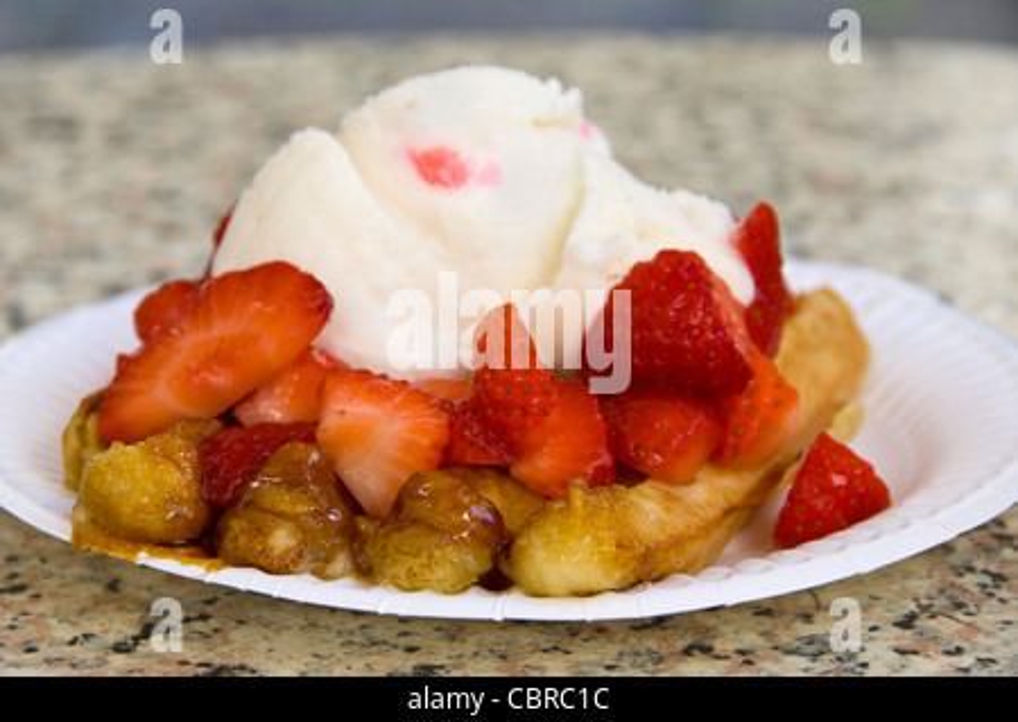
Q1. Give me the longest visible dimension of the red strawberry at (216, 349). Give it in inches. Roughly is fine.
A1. 2

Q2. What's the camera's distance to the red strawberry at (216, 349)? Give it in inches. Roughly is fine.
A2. 16

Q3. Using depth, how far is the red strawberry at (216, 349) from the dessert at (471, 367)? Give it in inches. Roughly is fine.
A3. 2

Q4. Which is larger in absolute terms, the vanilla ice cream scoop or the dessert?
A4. dessert

